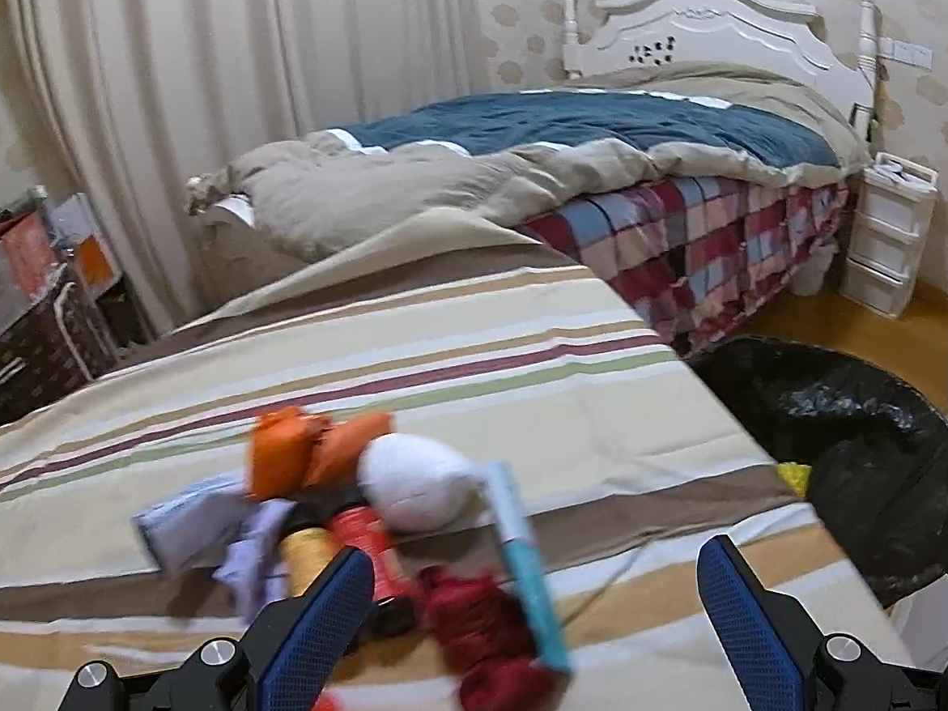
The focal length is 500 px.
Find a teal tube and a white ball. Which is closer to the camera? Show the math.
Teal tube: pixel (528, 564), depth ~ 17.5 cm
White ball: pixel (418, 483), depth ~ 19.7 cm
Comparison: 17.5 < 19.7
Closer to the camera: teal tube
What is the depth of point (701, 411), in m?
0.256
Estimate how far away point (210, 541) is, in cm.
19.3
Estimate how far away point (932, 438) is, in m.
0.332
